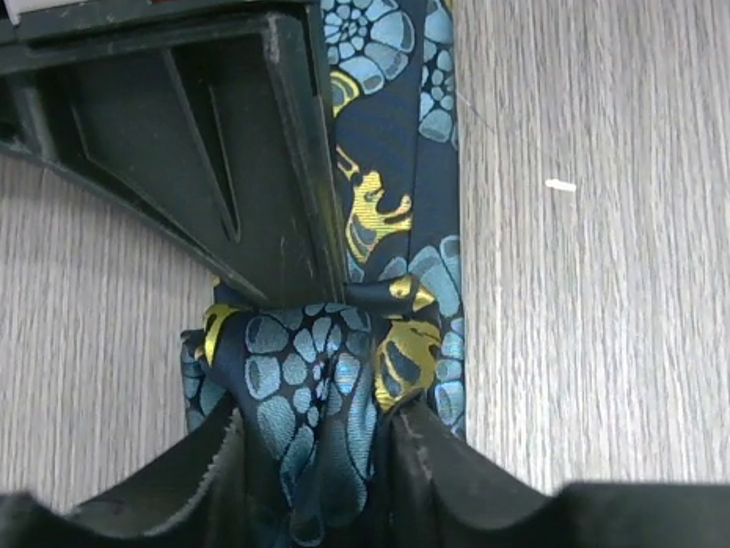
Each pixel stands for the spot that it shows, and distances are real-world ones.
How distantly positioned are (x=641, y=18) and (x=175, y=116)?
14.4 centimetres

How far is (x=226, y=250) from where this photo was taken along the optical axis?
155mm

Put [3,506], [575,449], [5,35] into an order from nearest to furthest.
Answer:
1. [3,506]
2. [5,35]
3. [575,449]

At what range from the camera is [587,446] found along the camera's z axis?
16.8 cm

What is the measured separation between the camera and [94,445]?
6.68 inches

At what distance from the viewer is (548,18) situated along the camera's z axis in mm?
195

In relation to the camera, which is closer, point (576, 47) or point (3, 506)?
point (3, 506)

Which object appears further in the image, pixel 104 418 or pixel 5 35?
pixel 104 418

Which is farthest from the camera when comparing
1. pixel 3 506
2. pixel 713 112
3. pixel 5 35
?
pixel 713 112

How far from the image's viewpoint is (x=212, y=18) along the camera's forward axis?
119mm

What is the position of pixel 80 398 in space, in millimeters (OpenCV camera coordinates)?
(-82, 36, 173)

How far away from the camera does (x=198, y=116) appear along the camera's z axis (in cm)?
13.6

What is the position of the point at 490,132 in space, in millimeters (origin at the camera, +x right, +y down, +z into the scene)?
(37, -42, 188)

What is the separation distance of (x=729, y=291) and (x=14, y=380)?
0.207m

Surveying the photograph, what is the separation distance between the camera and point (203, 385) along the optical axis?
14.3cm

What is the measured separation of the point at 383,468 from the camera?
0.090 metres

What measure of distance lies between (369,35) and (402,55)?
11 mm

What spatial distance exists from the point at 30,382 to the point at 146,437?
39mm

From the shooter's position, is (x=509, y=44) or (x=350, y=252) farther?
(x=509, y=44)

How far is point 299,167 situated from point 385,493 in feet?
0.268

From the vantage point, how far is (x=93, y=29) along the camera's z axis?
11.6cm

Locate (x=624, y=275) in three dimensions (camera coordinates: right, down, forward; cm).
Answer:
(7.3, 0.1, 17.8)

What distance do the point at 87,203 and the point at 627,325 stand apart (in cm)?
16.2
